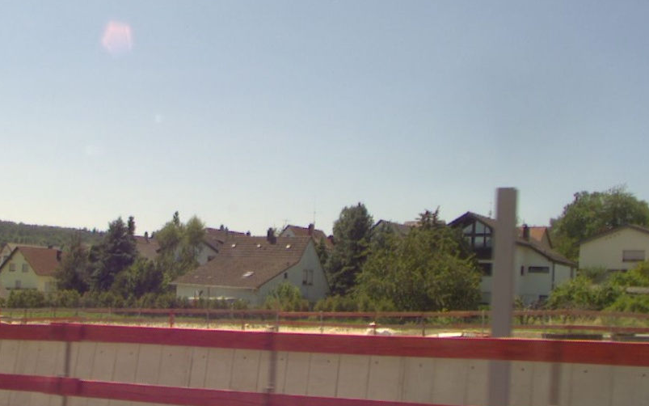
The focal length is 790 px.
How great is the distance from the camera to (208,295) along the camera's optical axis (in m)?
71.5

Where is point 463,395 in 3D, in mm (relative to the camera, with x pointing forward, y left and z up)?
(31742, -5237, -7182)

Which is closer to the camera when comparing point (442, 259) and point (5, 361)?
point (5, 361)

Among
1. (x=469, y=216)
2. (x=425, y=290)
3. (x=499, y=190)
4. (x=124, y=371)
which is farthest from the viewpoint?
(x=469, y=216)

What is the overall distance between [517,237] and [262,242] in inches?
2732

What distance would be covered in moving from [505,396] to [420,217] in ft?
221

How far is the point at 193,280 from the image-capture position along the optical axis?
72674 mm

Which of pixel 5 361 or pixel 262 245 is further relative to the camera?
pixel 262 245

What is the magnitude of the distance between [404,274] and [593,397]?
32100 mm

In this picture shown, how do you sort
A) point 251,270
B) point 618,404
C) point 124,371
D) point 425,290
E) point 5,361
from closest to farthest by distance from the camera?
1. point 618,404
2. point 124,371
3. point 5,361
4. point 425,290
5. point 251,270

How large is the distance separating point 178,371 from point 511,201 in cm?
2819

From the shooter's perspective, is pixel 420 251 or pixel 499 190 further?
pixel 420 251

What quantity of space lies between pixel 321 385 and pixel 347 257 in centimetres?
4702

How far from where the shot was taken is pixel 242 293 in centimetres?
6988

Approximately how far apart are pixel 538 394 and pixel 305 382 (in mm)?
9076

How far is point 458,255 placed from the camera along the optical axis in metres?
62.9

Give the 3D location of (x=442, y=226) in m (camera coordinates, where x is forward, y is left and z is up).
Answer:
(77.11, -10.50, -2.26)

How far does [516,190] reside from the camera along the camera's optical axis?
10367 millimetres

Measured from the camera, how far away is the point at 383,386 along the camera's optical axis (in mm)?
32834

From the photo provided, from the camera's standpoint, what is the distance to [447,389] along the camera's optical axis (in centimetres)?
3201

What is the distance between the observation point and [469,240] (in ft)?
259

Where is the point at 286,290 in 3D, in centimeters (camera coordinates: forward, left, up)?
(6793, 329, -712)

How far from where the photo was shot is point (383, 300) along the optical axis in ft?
187
